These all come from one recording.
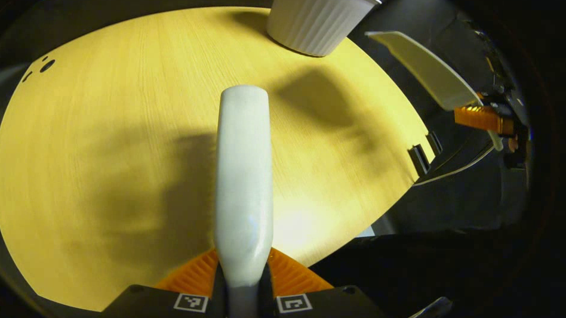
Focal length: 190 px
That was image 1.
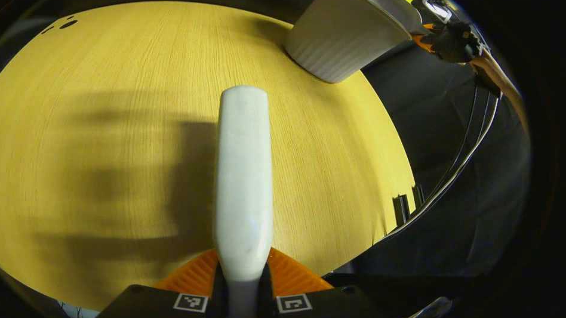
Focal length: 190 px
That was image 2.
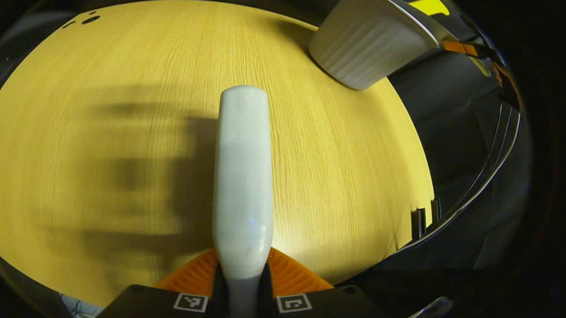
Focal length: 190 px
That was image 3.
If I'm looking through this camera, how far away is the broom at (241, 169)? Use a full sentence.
The z-distance from the camera to the broom at (241, 169) is 9.6 centimetres.
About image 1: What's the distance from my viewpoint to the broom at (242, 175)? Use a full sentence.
In camera coordinates, the broom at (242, 175) has a depth of 10.2 centimetres.
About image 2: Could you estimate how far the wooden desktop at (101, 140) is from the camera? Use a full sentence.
The wooden desktop at (101, 140) lies at roughly 11.8 centimetres from the camera.
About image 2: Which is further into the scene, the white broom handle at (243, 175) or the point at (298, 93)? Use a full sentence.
Seen from the camera, of the white broom handle at (243, 175) and the point at (298, 93) the further one is the point at (298, 93).
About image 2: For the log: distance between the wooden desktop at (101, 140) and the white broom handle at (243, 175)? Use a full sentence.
The 3D distance between the wooden desktop at (101, 140) and the white broom handle at (243, 175) comes to 15.1 centimetres.
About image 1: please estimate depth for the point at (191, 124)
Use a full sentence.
The point at (191, 124) has a depth from the camera of 21.3 centimetres.
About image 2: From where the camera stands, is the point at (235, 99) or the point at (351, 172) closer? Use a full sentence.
From the camera's viewpoint, the closer of the point at (235, 99) and the point at (351, 172) is the point at (235, 99).
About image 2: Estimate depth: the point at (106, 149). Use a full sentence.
Relative to the camera, the point at (106, 149) sits at a depth of 11.9 centimetres.
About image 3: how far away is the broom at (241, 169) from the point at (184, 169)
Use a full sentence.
The direct distance between the point at (184, 169) and the broom at (241, 169) works out to 9.0 centimetres.
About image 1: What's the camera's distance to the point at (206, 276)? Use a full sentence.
The image puts the point at (206, 276) at a depth of 8.3 centimetres.
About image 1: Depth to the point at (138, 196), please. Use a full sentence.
The camera is separated from the point at (138, 196) by 16.3 centimetres.
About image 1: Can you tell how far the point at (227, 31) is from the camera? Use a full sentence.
As far as I can tell, the point at (227, 31) is 30.6 centimetres from the camera.
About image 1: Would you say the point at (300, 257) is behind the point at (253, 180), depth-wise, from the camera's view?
yes
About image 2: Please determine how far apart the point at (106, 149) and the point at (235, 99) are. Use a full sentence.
Taking depth into account, the point at (106, 149) and the point at (235, 99) are 13.3 centimetres apart.
